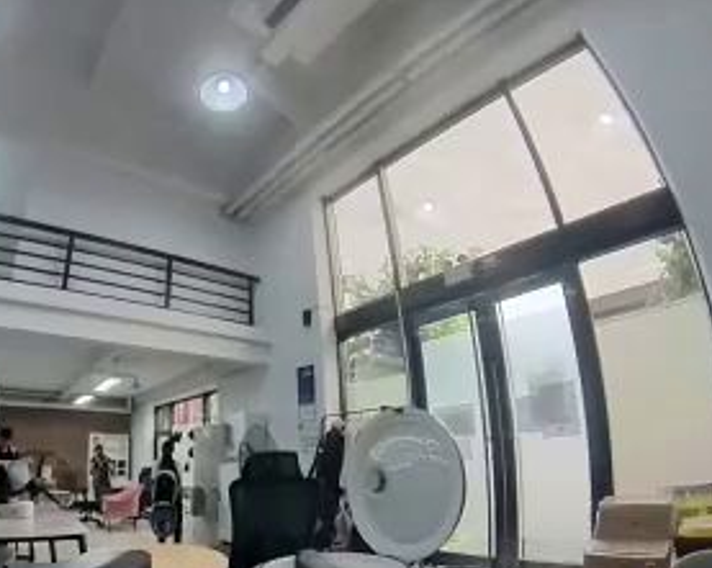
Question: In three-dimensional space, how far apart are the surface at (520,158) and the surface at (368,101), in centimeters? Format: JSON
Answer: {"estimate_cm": 191}

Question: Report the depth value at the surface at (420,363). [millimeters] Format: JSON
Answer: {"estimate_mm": 4520}

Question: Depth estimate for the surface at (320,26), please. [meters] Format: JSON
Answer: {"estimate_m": 4.40}

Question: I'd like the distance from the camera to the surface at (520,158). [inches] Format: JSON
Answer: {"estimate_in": 172}

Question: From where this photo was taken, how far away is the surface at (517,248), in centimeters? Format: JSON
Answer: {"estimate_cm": 408}

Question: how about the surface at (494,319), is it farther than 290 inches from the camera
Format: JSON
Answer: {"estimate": false}

